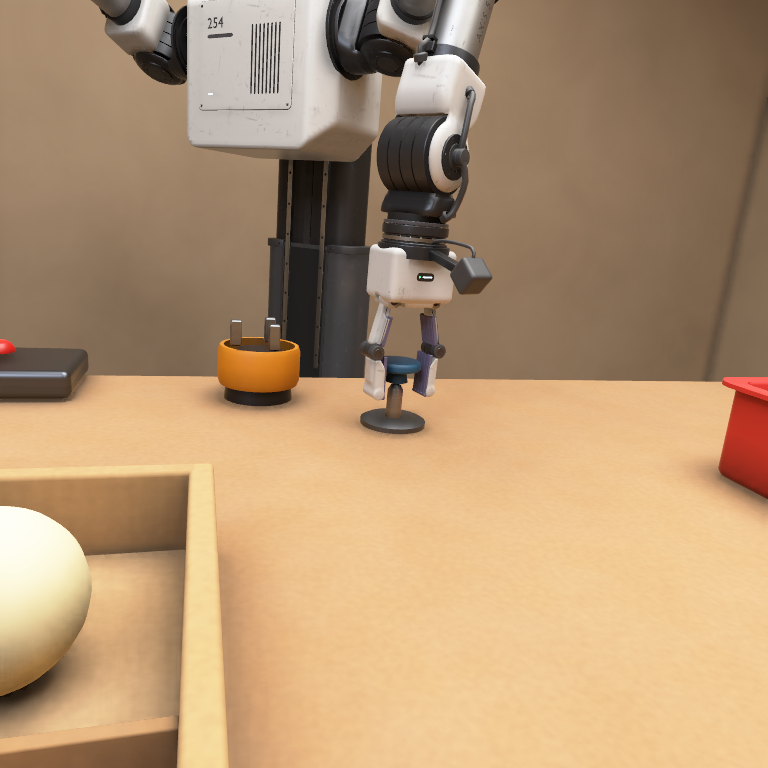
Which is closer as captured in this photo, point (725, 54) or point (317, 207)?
point (317, 207)

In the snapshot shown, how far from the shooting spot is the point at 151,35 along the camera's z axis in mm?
1118

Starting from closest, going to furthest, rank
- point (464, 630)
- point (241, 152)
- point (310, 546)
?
point (464, 630)
point (310, 546)
point (241, 152)

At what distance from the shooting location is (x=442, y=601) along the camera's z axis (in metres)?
0.359

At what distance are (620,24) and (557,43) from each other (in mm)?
230

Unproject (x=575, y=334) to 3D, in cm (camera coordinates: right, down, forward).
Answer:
(68.7, -17.8, 227.7)

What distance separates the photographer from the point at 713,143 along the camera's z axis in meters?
2.225

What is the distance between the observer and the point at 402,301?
0.593 meters

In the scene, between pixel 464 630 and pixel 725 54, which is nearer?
pixel 464 630

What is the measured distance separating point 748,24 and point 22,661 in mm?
2690

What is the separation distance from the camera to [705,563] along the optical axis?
1.399 ft

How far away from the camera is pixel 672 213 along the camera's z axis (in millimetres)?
2254

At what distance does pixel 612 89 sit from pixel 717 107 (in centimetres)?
42.3

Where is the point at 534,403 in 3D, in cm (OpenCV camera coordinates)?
(18.8, 2.4, 79.1)

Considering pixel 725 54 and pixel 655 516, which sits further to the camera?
pixel 725 54

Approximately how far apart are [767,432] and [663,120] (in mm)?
1963

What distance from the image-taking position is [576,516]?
1.581 ft

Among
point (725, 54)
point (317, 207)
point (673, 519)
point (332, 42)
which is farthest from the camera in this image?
point (725, 54)

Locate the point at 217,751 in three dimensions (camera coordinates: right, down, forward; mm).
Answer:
(-47, 103, 178)

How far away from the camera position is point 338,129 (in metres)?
1.046

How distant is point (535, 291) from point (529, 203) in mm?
295

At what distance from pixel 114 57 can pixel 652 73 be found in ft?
5.449

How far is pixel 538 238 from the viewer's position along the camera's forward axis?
214.1cm
